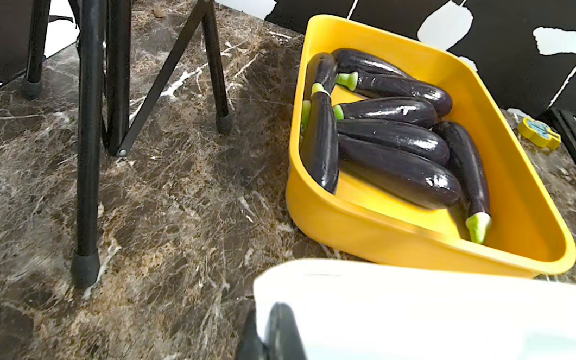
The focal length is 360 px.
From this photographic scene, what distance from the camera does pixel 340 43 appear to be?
21.41 inches

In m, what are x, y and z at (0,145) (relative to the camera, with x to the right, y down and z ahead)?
(-0.262, -0.029, 0.314)

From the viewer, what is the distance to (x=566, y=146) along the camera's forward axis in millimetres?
608

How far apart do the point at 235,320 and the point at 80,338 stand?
0.339ft

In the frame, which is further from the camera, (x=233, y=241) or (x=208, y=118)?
(x=208, y=118)

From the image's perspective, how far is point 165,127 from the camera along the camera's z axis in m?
0.39

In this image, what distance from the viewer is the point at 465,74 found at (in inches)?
20.24

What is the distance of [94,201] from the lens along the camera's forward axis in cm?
23.7

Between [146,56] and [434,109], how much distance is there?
38.7 cm

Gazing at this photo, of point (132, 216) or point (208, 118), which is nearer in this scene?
point (132, 216)

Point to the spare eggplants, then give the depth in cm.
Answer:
[387,137], 41.5 cm

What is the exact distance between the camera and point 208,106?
43.1 cm

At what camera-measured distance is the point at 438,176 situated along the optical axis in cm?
39.0

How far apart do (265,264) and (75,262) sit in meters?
0.14

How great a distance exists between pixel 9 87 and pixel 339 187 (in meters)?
0.36

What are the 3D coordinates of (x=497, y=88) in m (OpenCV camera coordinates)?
(0.388, -0.165, 0.690)

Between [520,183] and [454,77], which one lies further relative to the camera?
[454,77]

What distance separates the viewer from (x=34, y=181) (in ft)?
1.00
